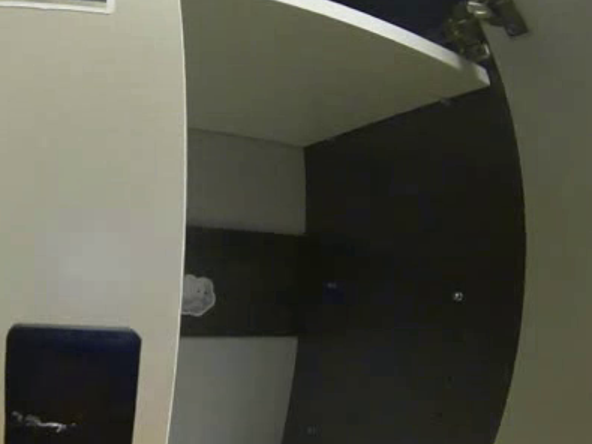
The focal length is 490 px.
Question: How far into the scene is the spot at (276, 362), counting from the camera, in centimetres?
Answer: approximately 49.6 centimetres

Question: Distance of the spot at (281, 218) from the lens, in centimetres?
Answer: approximately 51.1 centimetres

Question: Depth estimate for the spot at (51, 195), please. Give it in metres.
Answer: approximately 0.124 metres

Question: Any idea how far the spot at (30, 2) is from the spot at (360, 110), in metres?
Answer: approximately 0.305 metres

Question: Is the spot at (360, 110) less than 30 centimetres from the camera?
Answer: no

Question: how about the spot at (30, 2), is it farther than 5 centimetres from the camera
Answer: yes

